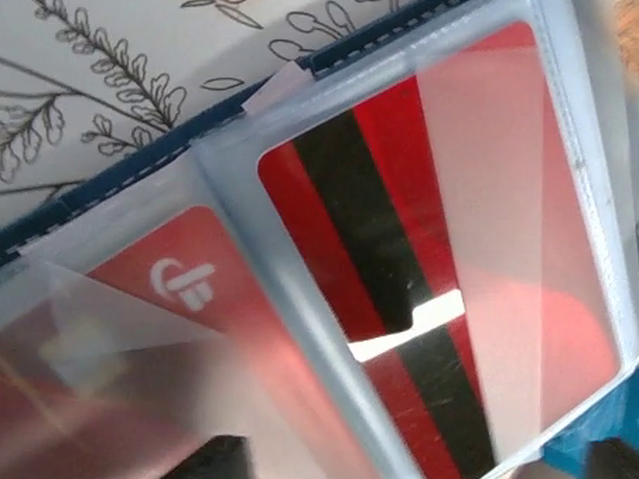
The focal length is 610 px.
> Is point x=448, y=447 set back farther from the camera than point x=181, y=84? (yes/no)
Yes
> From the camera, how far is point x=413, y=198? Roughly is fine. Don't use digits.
One hundred four millimetres
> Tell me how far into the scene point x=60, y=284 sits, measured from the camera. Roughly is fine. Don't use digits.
Ninety-two millimetres
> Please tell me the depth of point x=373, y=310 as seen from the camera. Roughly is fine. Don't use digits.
One hundred nine millimetres
